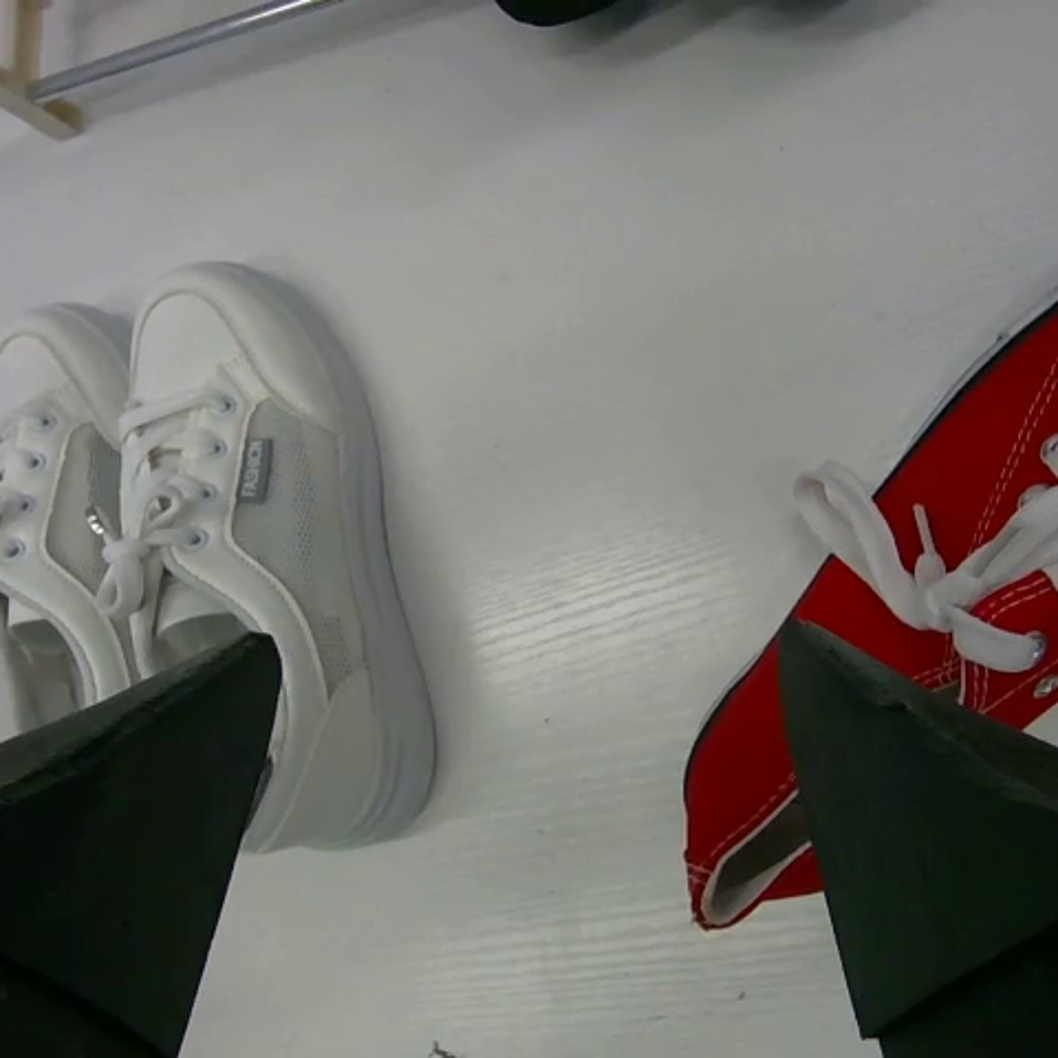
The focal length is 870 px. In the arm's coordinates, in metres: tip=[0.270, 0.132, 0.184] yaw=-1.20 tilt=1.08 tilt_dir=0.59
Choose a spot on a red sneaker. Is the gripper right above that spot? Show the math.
Red sneaker: pixel (1015, 585)
Going straight down, the gripper lands at: (724, 662)
Error right in the image ≈ 0.083 m
Error up in the image ≈ 0.014 m
Image right, in the arm's axes = (cos(yaw), sin(yaw)) = (cos(-1.20), sin(-1.20)) = (0.362, -0.932)
Image up, in the arm's axes = (-sin(yaw), cos(yaw)) = (0.932, 0.362)
Move = error right × image right + error up × image up = 0.083 × (0.362, -0.932) + 0.014 × (0.932, 0.362) = (0.043, -0.072) m
New position = tip + move = (0.270, 0.132) + (0.043, -0.072) = (0.313, 0.060) m
Distance to move = √(0.043² + (-0.072)²) = 0.084 m
Lined up (within 0.02 m)? 0.084 ≥ 0.02, so no
